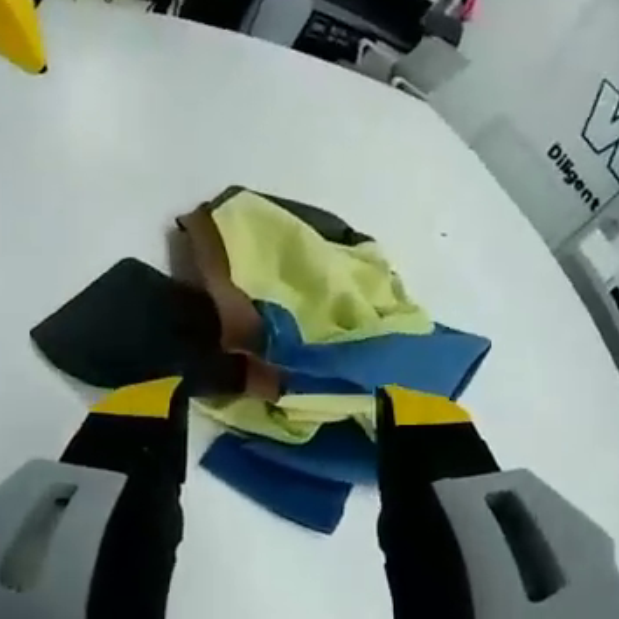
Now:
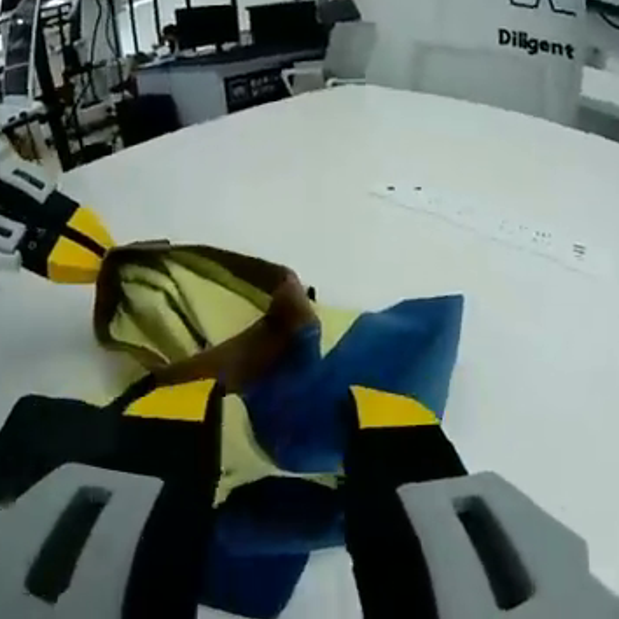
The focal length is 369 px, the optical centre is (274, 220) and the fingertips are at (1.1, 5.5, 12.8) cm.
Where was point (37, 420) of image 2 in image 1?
[122, 288]
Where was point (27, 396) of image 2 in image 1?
[129, 259]
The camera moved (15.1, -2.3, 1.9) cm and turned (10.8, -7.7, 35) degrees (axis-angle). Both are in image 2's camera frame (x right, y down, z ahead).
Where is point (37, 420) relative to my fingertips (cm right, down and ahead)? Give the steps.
Same point in image 1: (122, 288)
Lens distortion: too large to triangulate
Depth by eye ≈ 17.2 cm
Right of the camera ≈ -15.0 cm
Down from the camera ≈ 12.7 cm
Offset = (right, down, depth) − fingertips = (-15.0, 12.7, 17.2) − (1.1, 5.5, 12.8) = (-16.1, 7.2, 4.4) cm
Would closing now pinch that exact spot? no
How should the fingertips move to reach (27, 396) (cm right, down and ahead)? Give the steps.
Same point in image 1: (129, 259)
Lens distortion: too large to triangulate
Depth by eye ≈ 19.0 cm
Right of the camera ≈ -17.0 cm
Down from the camera ≈ 12.1 cm
Offset = (right, down, depth) − fingertips = (-17.0, 12.1, 19.0) − (1.1, 5.5, 12.8) = (-18.1, 6.6, 6.2) cm
Would closing now pinch that exact spot? no
